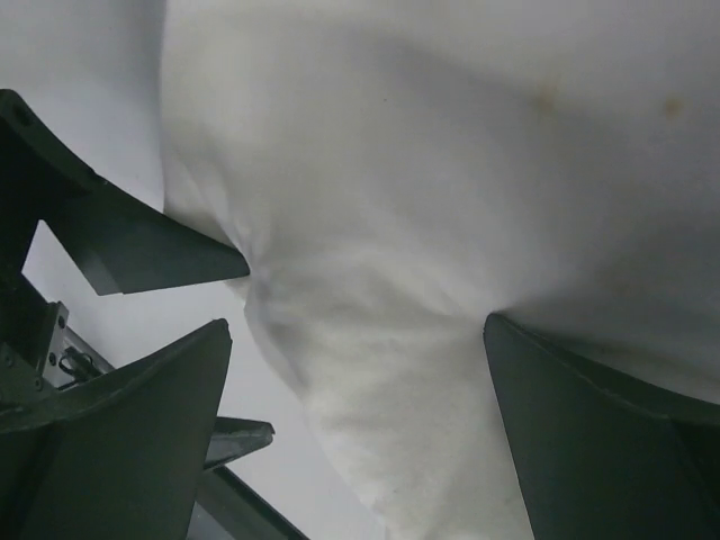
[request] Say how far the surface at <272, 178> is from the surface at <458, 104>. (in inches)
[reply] 3.3 inches
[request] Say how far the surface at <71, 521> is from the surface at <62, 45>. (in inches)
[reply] 11.1 inches
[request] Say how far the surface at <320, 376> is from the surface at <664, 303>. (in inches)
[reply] 5.5 inches
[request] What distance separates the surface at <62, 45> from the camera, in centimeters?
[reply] 25.2 centimeters
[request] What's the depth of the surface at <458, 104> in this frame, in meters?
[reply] 0.127 meters
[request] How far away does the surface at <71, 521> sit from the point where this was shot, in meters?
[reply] 0.070 meters
